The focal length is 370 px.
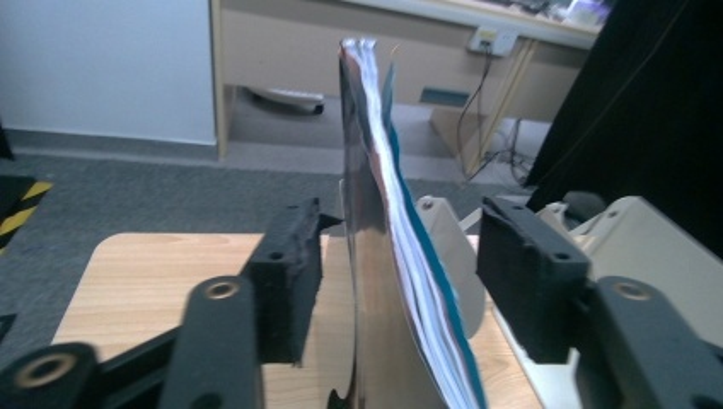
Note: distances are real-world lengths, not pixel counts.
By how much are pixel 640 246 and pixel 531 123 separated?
1.84m

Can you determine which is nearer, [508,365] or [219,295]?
[219,295]

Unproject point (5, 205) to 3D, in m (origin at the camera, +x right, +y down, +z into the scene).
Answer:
(-1.151, 0.002, 1.187)

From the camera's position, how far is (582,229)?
383mm

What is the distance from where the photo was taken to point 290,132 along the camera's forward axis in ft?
6.04

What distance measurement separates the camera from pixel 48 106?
131.4cm

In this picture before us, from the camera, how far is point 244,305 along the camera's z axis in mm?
64

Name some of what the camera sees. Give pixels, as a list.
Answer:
- red-and-grey cover (375, 256)

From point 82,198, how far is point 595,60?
73.04 inches

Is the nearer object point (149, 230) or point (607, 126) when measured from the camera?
point (149, 230)

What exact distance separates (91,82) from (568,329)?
1625 millimetres

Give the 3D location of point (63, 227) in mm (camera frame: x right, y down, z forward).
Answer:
(-947, 73, 1164)

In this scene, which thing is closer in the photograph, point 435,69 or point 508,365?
point 508,365

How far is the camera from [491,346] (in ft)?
1.29

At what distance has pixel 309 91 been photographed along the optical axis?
1.46m

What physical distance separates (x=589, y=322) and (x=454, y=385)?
31 mm

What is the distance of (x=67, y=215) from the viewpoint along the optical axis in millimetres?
1200

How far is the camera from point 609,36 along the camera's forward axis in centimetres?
125.2
